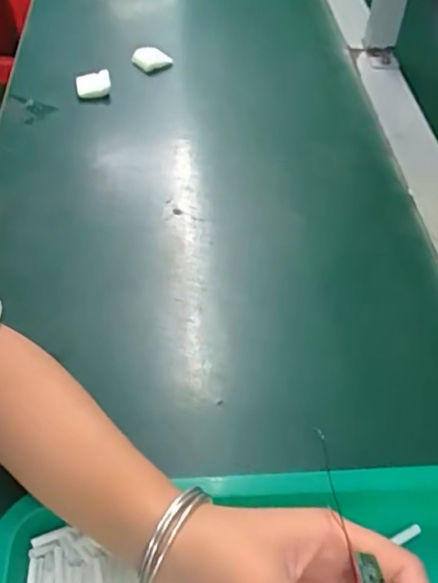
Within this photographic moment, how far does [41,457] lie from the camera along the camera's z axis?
29.0 cm

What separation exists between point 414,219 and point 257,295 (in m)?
0.159

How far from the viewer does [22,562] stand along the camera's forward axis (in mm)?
292

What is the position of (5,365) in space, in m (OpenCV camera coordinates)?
(-0.122, 0.043, 0.319)

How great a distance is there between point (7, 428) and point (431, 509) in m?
0.241

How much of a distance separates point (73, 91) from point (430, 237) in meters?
0.398

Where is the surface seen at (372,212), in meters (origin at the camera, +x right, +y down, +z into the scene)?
(0.132, -0.066, 0.519)

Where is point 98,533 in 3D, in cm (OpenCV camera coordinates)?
(-5.9, 12.0, 26.9)

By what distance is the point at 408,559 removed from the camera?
0.728ft

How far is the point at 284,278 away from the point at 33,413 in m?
0.310

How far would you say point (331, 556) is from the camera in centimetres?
22.9

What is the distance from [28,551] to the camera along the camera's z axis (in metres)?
0.295

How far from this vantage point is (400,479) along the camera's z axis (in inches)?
12.60

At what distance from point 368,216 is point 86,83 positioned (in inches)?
13.58

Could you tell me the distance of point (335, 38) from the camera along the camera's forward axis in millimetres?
772

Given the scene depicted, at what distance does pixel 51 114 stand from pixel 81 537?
45.7cm

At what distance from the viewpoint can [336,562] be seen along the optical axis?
23.1 cm

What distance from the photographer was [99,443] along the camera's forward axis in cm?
28.2
